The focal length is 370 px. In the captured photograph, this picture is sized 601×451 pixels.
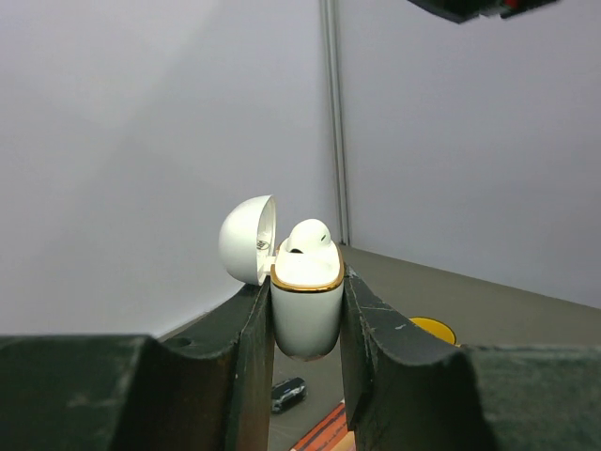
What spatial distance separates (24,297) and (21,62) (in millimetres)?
356

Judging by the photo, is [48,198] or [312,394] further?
[48,198]

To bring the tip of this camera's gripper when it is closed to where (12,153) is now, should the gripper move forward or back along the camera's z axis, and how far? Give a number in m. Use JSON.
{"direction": "forward", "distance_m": 0.389}

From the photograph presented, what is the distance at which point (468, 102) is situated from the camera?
0.771 m

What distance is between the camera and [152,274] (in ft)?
2.373

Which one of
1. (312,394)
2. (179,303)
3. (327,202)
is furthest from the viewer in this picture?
(327,202)

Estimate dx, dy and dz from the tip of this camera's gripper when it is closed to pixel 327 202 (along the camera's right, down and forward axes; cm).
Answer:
(6.2, -8.8, 91.7)

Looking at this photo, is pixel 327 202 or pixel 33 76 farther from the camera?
pixel 327 202

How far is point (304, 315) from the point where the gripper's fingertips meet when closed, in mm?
44

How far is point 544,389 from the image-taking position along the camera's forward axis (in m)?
0.032

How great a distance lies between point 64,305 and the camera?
0.619 metres

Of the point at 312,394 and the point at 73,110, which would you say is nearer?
the point at 312,394

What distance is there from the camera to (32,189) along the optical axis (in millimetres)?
562

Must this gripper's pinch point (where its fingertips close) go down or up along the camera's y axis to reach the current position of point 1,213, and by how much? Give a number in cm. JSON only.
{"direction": "up", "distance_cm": 3.8}

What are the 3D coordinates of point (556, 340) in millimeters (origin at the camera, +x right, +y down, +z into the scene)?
(409, 186, 590)

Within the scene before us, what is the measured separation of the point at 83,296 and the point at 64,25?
17.28 inches

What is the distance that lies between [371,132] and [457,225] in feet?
1.058

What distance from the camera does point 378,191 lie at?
0.999 meters

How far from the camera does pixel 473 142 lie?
0.786 m

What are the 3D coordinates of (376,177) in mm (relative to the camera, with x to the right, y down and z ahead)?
(191, -132, 990)

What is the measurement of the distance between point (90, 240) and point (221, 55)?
0.443 m

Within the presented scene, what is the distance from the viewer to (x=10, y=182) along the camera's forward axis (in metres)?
0.542

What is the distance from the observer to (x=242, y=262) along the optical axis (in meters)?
0.109

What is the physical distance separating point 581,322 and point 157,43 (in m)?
0.899

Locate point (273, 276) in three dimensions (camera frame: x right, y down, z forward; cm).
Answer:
(-1.0, 1.6, 11.3)

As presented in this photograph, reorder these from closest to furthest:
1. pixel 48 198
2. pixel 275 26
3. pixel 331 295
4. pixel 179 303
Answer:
pixel 331 295 < pixel 48 198 < pixel 179 303 < pixel 275 26

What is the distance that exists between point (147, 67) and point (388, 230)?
2.273 feet
